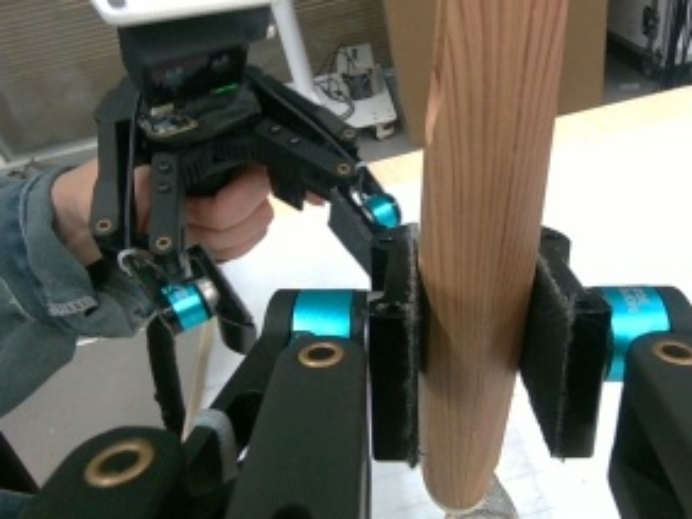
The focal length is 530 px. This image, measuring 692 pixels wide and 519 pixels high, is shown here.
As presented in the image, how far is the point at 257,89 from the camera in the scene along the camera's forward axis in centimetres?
25.1

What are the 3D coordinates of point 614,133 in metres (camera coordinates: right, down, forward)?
(0.278, -0.130, 0.516)

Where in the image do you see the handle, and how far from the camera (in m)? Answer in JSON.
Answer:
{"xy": [492, 177], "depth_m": 0.074}

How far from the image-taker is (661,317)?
76 millimetres

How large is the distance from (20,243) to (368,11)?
2.29 meters

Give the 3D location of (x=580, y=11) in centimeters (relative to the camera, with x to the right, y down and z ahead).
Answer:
(79.0, -83.9, 168.6)

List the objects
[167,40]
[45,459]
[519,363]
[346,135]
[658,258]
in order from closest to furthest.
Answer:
[519,363] → [167,40] → [346,135] → [658,258] → [45,459]

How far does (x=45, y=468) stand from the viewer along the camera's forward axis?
1.27 metres

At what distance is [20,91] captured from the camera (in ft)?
8.29

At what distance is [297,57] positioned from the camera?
2.13m

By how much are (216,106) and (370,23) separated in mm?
2336

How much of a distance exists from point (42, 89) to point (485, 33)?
290.7cm

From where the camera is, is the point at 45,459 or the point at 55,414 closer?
the point at 45,459

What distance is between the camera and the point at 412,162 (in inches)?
23.40

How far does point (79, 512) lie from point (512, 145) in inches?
2.52

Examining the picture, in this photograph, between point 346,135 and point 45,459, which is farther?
point 45,459

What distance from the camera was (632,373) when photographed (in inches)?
2.63

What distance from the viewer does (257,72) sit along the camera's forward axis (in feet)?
0.84
